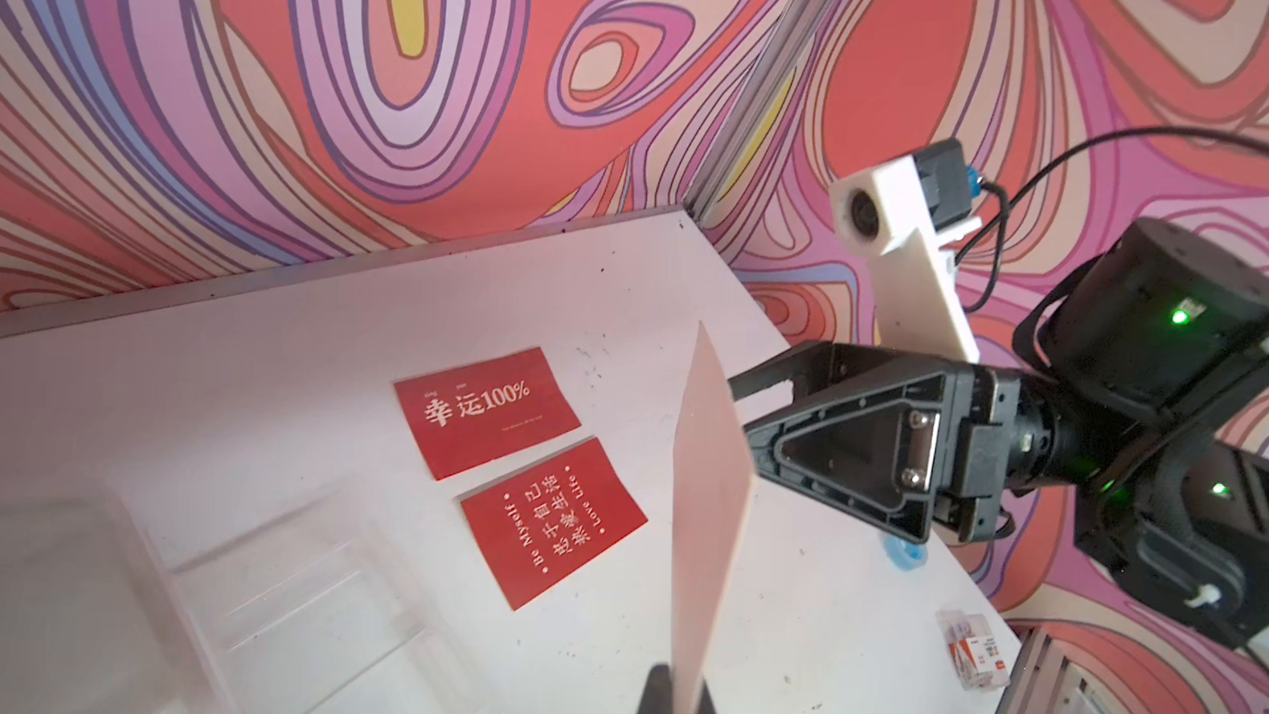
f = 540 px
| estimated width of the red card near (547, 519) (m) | 0.09 |
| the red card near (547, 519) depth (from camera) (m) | 0.48 |
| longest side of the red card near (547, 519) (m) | 0.14 |
